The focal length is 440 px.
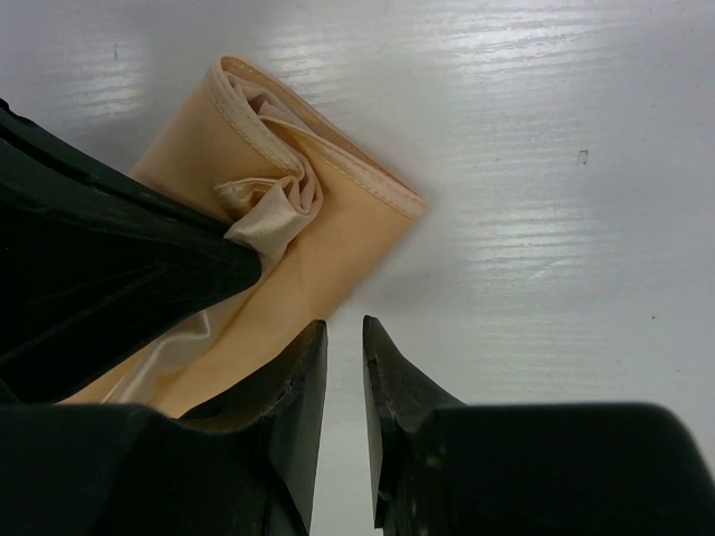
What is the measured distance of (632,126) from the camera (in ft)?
0.477

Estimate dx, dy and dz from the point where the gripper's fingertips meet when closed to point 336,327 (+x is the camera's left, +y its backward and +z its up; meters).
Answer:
(0.004, -0.036, -0.004)

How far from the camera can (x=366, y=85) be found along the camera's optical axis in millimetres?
149

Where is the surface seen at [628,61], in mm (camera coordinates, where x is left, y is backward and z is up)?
(-85, -139, 66)

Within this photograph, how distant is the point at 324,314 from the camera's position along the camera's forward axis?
179mm

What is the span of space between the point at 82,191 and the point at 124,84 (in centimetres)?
7.5

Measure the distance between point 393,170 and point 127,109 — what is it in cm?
9.9

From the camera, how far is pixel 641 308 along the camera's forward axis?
6.65 inches

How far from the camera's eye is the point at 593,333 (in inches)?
6.88

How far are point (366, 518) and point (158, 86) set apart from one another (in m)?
0.219

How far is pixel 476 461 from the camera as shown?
0.102 feet

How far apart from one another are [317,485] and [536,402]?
11.4cm

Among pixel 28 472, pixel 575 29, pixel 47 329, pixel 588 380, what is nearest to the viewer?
pixel 28 472

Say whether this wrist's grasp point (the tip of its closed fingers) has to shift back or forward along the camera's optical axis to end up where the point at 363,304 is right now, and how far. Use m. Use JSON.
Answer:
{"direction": "forward", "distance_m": 0.030}

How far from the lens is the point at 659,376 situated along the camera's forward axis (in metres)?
0.179

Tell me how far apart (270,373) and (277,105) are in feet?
0.301

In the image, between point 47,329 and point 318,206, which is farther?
point 318,206

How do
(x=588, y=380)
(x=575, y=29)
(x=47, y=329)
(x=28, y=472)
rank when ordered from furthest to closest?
1. (x=588, y=380)
2. (x=575, y=29)
3. (x=47, y=329)
4. (x=28, y=472)

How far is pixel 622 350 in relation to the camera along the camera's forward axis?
0.578 ft

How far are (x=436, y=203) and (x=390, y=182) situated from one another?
0.84 inches

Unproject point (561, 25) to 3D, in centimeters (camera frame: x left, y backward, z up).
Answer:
(-6.3, -13.7, 7.7)

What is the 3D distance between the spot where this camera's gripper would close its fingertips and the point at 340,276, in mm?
26

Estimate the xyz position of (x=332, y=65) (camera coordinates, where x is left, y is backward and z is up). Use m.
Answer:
(0.009, -0.147, 0.069)

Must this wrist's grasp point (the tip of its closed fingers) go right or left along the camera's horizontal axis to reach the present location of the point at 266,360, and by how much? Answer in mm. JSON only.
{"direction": "left", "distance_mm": 33}

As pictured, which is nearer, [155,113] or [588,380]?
[155,113]

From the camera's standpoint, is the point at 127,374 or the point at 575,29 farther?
the point at 127,374

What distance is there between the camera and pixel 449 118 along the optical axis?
0.493ft
